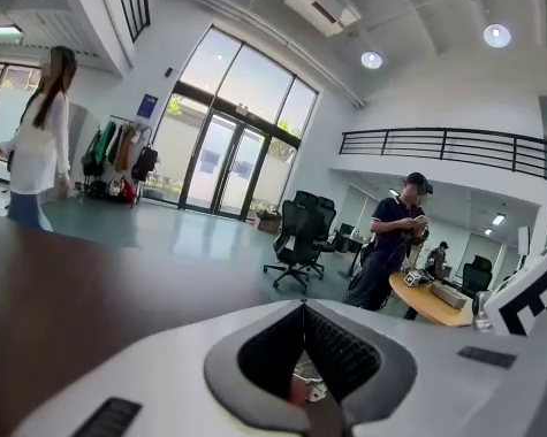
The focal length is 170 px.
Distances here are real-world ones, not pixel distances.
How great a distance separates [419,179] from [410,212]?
0.271 metres

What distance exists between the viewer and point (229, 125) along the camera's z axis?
4.032m

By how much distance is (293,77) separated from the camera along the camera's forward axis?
4.281 metres

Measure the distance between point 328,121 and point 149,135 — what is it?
4.852m

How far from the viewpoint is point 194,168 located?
12.962 feet

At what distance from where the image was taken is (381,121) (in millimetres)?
4072

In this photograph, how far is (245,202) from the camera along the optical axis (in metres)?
4.799

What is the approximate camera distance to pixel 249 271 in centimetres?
222.1

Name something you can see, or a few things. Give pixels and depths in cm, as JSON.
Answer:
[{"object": "railed balcony", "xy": [456, 144], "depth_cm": 233.7}]

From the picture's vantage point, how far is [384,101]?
4.030 meters

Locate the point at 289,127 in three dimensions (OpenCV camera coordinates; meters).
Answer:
(0.409, -2.677, 4.741)

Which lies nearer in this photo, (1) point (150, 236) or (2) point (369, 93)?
(1) point (150, 236)

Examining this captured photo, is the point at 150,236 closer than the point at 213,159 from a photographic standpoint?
Yes

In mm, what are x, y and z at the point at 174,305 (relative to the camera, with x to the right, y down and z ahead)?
(-821, 695, 1282)

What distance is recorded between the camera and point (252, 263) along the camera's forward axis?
2.487 meters

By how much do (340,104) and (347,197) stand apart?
3.378 metres

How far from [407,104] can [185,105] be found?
5.595 metres

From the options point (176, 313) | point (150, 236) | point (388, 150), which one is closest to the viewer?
point (176, 313)
